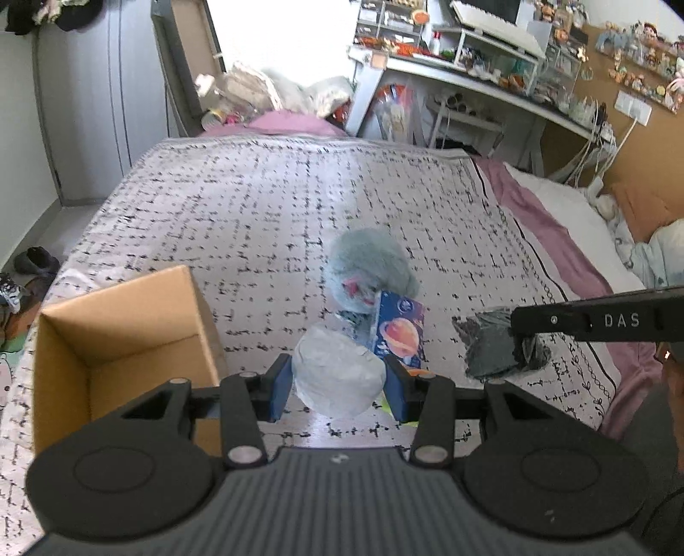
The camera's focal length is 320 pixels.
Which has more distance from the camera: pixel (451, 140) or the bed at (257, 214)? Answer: Pixel (451, 140).
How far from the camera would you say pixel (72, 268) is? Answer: 32 centimetres.
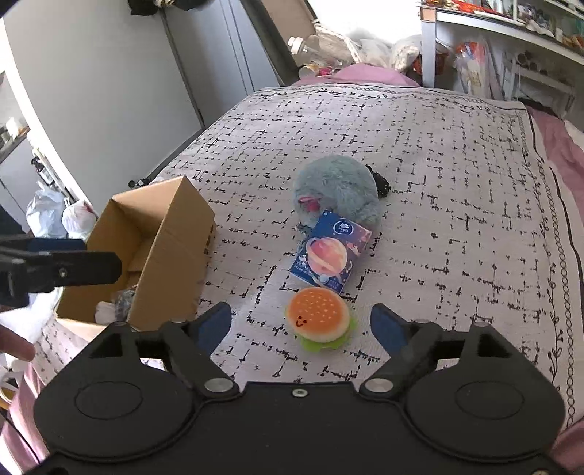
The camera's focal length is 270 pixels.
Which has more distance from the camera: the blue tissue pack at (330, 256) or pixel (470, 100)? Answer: Pixel (470, 100).
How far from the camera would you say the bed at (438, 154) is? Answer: 37 centimetres.
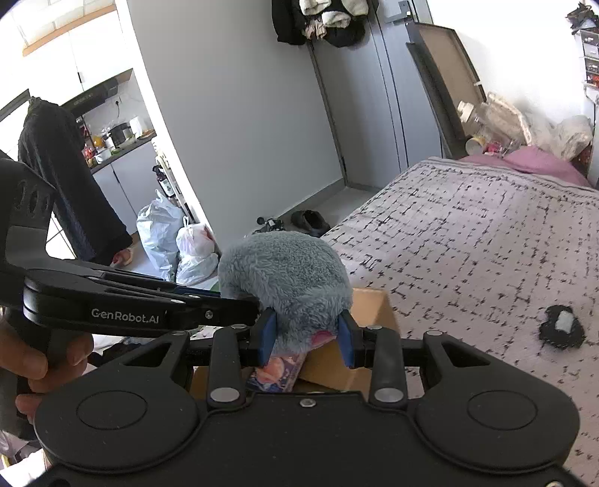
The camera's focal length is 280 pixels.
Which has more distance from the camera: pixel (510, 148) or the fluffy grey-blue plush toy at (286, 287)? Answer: Pixel (510, 148).
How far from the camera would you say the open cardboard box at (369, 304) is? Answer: 26 centimetres.
